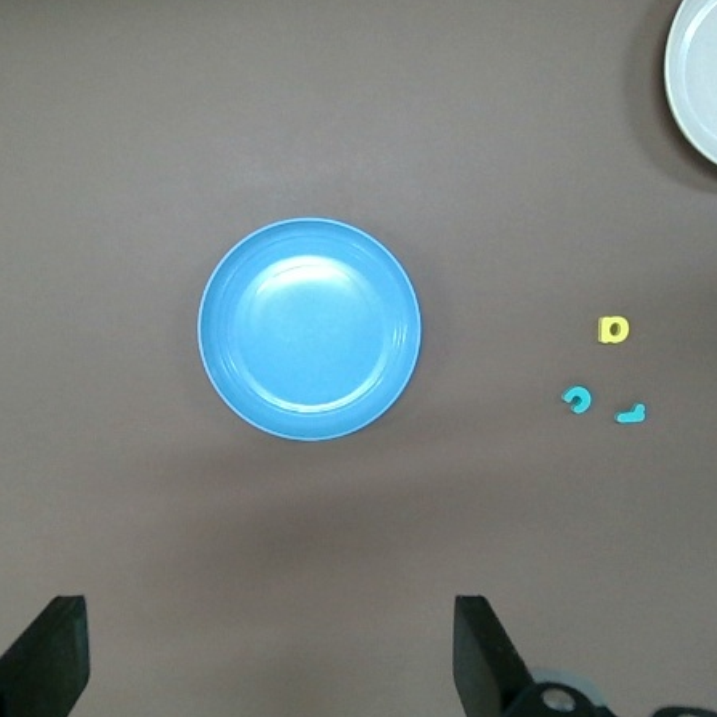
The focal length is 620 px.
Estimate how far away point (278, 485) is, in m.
0.59
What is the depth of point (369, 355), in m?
0.57
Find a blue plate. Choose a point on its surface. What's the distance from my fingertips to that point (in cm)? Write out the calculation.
Where the fingertips would meet: pixel (272, 609), depth ≈ 16.4 cm
Blue plate: pixel (308, 310), depth ≈ 56.6 cm
Forward = object depth - fingertip depth = 56.6 - 16.4 = 40.2 cm
Right of the fingertips ≈ 0.8 cm
Down from the fingertips ≈ -12.0 cm
Distance = √(forward² + right² + down²) = √(40.2² + 0.8² + (-12.0)²) = 42.0 cm
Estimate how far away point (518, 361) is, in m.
0.58
